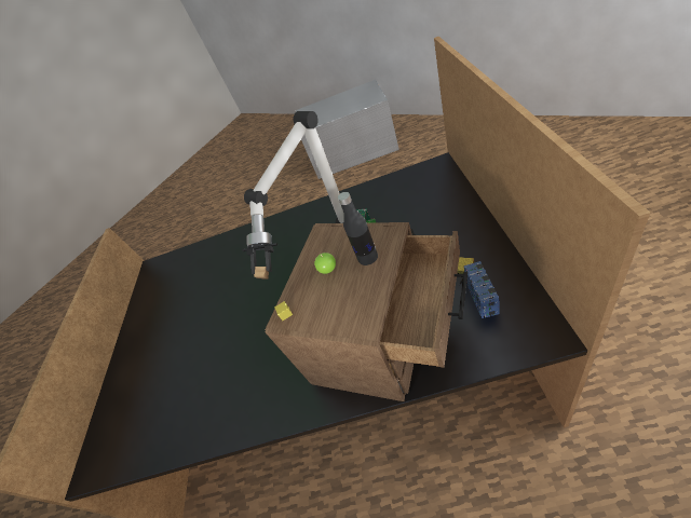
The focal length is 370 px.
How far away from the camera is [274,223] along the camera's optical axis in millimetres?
1898

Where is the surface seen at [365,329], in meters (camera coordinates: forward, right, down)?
(0.912, 0.049, 0.174)

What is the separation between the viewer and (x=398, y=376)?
102.5 cm

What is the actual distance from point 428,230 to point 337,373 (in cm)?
74.1

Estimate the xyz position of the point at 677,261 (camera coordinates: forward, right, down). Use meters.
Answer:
(1.805, 1.613, 0.013)

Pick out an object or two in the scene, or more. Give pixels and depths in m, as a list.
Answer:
- bottle [357,231]: 0.954 m
- box [482,290]: 1.174 m

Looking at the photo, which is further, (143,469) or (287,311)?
(143,469)

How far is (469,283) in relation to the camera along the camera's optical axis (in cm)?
125.5

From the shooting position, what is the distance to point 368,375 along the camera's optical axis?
40.44 inches

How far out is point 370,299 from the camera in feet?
3.17

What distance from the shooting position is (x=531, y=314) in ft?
3.85

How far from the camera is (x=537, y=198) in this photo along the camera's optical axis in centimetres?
105.2

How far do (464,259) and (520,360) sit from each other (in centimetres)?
41.0

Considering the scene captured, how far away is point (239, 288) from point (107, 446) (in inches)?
28.91

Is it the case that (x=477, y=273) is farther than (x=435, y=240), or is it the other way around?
(x=477, y=273)

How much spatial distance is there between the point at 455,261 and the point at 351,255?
0.964 feet

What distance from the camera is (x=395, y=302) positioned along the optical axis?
1.07 meters

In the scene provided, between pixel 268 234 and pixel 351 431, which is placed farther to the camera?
pixel 351 431
